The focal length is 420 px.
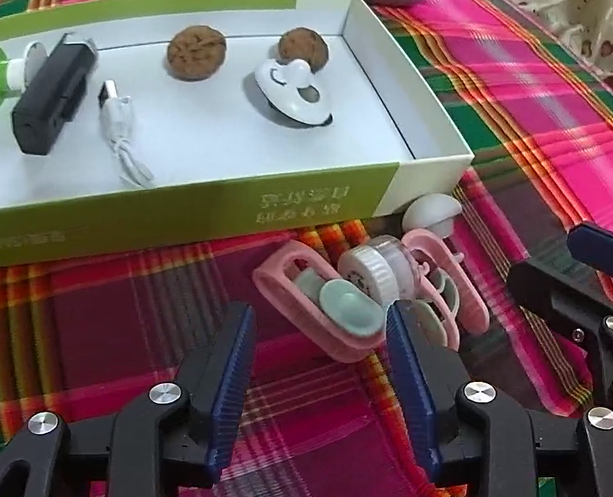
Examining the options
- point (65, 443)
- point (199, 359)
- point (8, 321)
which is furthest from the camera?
point (8, 321)

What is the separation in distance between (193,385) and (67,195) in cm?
11.7

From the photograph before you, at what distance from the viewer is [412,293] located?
5.56 inches

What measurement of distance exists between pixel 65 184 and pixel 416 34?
0.251m

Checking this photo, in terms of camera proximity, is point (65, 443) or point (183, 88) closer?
point (65, 443)

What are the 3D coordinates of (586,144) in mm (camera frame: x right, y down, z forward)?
(201, -70, 246)

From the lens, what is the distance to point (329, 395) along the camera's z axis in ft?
0.451

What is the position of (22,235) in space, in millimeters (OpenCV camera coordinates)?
(-99, -2, 123)

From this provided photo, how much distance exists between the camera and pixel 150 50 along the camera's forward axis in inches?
8.42

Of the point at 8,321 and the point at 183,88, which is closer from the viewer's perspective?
the point at 8,321

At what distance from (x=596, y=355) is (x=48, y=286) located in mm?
190

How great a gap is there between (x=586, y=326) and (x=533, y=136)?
0.167 metres

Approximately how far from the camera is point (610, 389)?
0.278 feet

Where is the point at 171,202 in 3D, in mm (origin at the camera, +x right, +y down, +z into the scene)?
(-44, -14, 131)

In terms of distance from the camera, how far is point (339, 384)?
14.0 centimetres

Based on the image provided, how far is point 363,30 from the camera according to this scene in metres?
0.223

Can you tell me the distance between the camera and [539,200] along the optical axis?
0.673ft

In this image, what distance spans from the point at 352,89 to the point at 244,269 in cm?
12.6

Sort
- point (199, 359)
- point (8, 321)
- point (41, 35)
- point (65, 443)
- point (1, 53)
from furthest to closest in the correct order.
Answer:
1. point (41, 35)
2. point (1, 53)
3. point (8, 321)
4. point (199, 359)
5. point (65, 443)

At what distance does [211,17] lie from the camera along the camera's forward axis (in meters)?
0.214

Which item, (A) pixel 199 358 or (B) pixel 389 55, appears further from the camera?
(B) pixel 389 55

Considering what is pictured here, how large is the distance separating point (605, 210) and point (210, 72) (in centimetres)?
24.7

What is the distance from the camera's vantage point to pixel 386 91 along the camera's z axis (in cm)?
21.3
